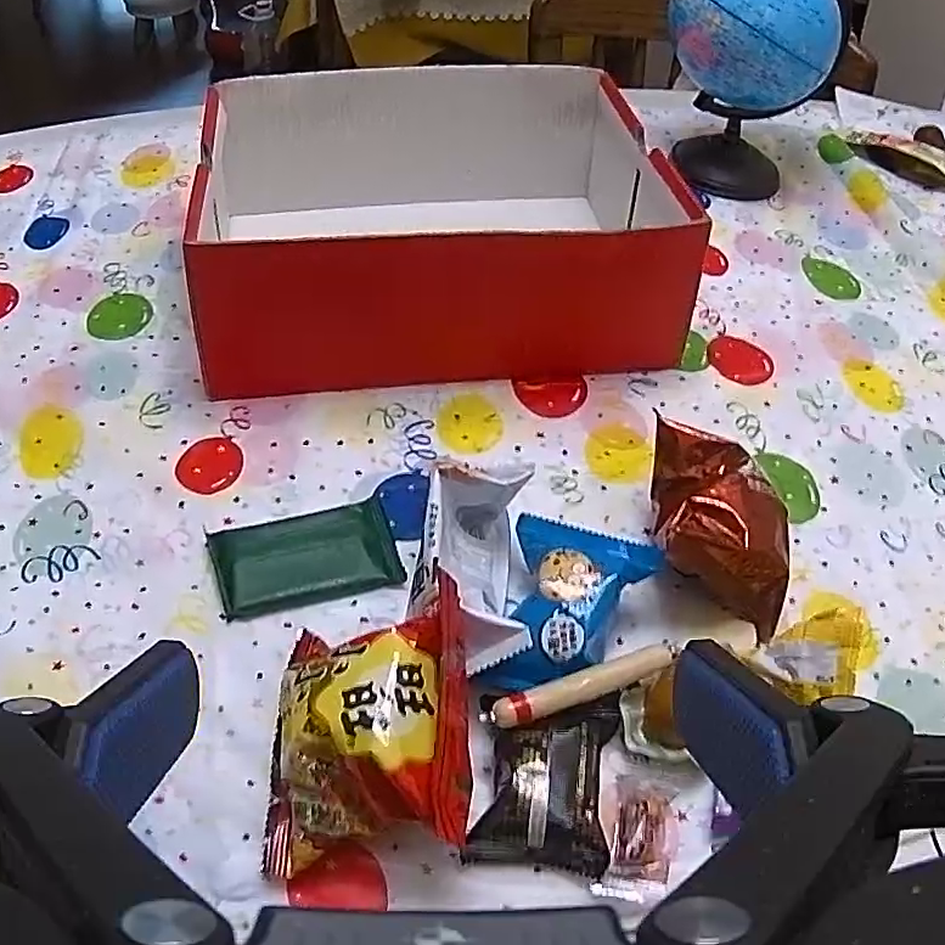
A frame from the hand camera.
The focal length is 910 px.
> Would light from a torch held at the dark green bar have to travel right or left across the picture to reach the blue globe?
Right
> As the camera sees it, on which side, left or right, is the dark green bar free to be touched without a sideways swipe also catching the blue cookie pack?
Left
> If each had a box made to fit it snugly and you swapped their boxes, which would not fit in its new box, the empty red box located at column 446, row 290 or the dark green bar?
The empty red box
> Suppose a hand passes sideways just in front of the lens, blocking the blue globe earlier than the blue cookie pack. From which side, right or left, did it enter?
Right
